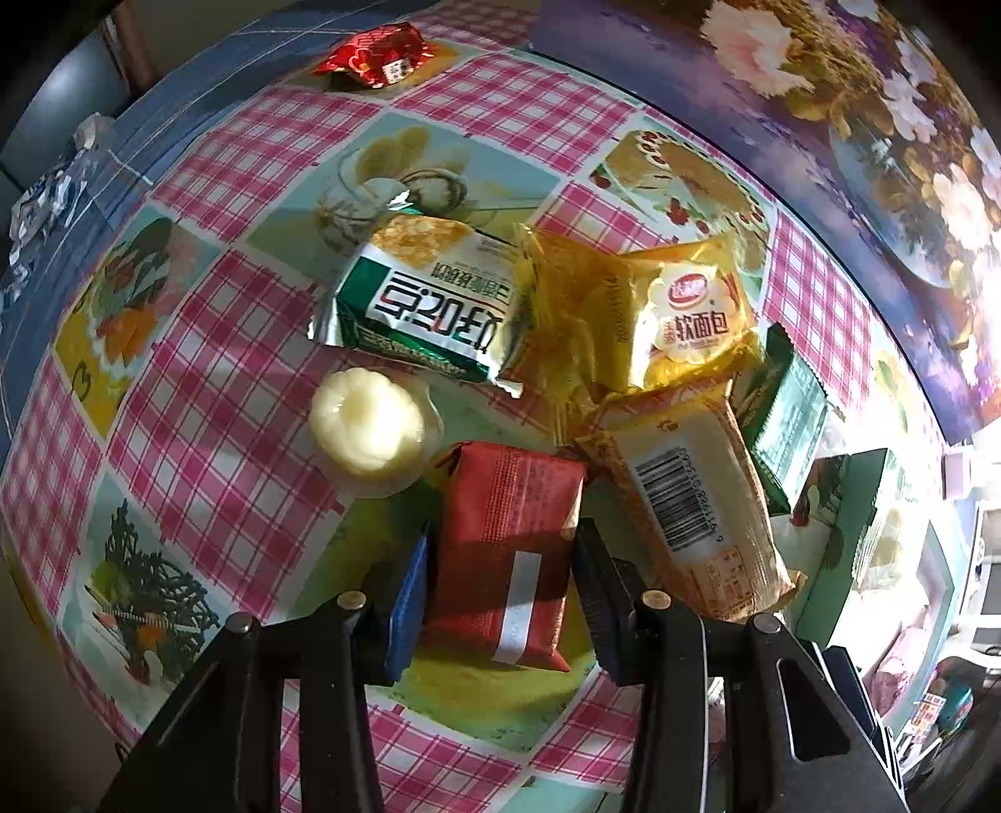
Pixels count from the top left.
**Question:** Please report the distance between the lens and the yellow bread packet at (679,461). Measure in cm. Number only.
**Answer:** 11.4

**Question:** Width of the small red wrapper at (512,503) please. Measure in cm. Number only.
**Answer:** 3.9

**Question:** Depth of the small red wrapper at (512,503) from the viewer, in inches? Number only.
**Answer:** 4.3

